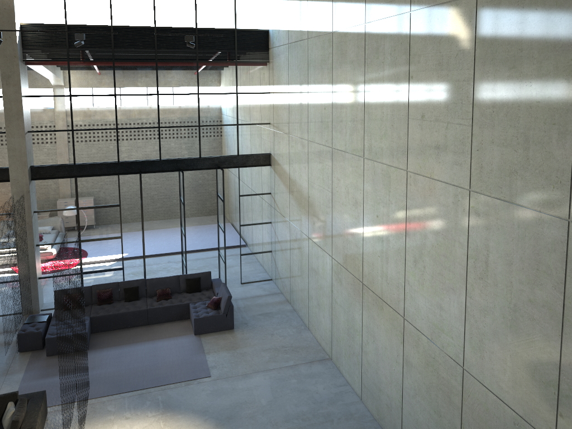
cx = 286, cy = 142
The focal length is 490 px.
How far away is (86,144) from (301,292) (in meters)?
6.69

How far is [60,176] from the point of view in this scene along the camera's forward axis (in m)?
12.6

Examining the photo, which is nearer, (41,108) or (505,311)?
(505,311)

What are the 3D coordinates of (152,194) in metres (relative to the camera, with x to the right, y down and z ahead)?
(-5.75, 2.24, 21.17)

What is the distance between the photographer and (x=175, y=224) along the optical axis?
67.8ft

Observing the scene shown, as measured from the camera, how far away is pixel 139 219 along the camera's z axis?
21.1 metres

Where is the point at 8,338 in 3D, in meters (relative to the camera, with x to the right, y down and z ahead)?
(-6.49, 4.57, 11.47)

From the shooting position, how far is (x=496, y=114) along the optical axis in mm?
5400

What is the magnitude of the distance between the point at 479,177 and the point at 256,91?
29.5 feet

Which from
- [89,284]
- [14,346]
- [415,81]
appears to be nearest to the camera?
[415,81]

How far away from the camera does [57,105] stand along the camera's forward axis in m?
12.4

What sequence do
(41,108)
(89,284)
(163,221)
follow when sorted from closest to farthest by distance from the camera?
1. (41,108)
2. (89,284)
3. (163,221)

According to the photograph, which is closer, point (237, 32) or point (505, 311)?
point (505, 311)

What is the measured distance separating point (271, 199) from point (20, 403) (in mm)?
7943

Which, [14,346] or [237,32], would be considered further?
[237,32]

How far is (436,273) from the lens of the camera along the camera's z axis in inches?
261

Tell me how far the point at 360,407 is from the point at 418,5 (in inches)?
278

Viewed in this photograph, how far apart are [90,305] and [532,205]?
10.9m

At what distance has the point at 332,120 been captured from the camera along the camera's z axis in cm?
982

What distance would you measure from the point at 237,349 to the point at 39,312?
18.4 ft

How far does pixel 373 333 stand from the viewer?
850cm

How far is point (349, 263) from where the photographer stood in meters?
9.30

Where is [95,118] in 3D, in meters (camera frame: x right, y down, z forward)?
(-4.96, -0.64, 12.74)
